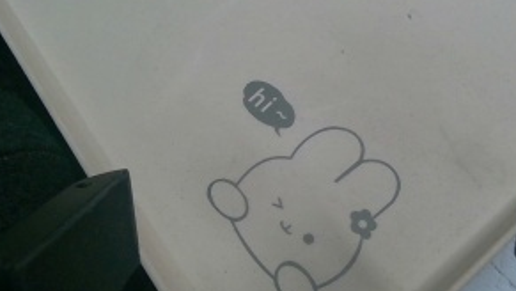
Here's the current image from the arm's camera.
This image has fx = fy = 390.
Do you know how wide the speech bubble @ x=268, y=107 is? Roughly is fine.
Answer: 2 cm
